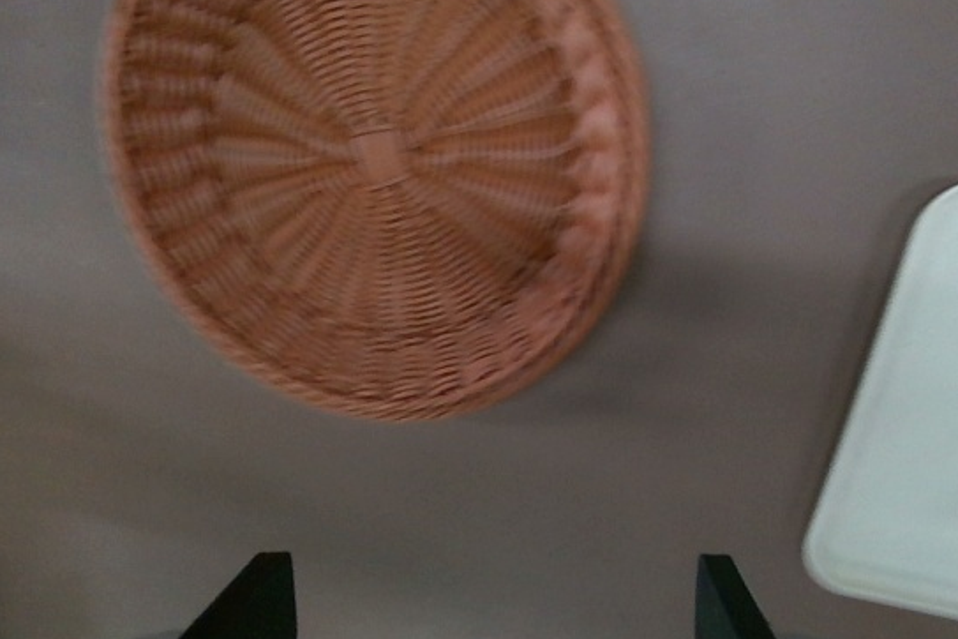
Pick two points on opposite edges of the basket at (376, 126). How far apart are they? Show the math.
True span ~ 28.8 cm
Edges: (113, 165), (646, 165)
Span in pixels = 646 - 113 = 533 px
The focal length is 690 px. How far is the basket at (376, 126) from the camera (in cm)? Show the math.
Depth = focal length * true span / span in pixels = 690 * 28.8 / 533 = 37.3 cm
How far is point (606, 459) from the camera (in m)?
0.444
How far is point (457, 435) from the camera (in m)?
0.453
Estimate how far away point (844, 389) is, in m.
0.409
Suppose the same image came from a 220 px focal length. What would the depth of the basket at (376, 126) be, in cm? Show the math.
Depth = focal length * true span / span in pixels = 220 * 28.8 / 533 = 11.9 cm
